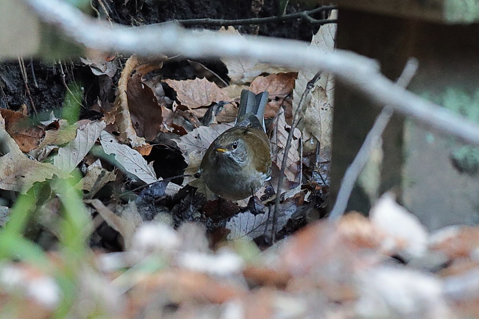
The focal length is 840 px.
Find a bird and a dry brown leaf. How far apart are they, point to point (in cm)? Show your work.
Bird: pixel (240, 152), depth ≈ 104.8 cm
Dry brown leaf: pixel (320, 92), depth ≈ 105.0 cm
Difference across the image ≈ 12.6 cm
Depth difference = 105.0 - 104.8 = 0.2 cm
Straight-line distance = sqrt(difference across the image^2 + depth difference^2) = sqrt(12.6^2 + 0.2^2) = 12.6 cm
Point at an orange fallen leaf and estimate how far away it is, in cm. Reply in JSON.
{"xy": [197, 92], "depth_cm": 114.3}
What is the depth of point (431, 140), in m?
0.683
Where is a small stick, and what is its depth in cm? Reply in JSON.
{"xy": [261, 19], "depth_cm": 112.7}
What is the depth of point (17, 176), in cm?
84.5
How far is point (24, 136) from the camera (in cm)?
96.0
